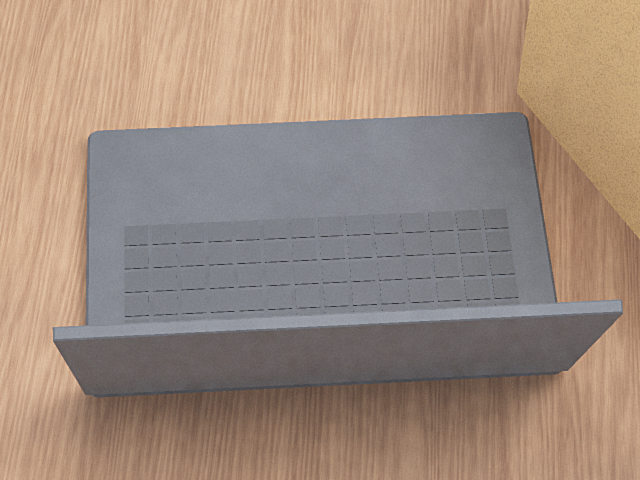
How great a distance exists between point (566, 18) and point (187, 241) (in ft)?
0.973

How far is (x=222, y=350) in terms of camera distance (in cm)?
108.1

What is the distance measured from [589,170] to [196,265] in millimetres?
286

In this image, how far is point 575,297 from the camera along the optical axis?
1267 millimetres

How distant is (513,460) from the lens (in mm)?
1196

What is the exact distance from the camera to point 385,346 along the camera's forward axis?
109.8 cm

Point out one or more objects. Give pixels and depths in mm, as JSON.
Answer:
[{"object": "laptop", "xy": [319, 254], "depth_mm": 1271}]

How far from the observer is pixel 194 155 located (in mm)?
1318

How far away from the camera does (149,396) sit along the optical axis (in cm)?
122.1

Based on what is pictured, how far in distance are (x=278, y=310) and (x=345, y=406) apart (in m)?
0.081

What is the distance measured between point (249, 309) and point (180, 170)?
0.415ft

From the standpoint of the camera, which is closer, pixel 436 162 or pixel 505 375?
pixel 505 375

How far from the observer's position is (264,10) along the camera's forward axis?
55.58 inches

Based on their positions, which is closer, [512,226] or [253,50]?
[512,226]

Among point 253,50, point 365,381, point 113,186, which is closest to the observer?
point 365,381

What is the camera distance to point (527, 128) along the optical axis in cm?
133.4

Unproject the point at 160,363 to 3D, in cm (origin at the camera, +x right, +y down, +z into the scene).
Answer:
(-9.5, 7.3, 111.2)

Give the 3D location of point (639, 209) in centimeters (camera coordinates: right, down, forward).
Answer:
(21.8, -2.1, 127.6)
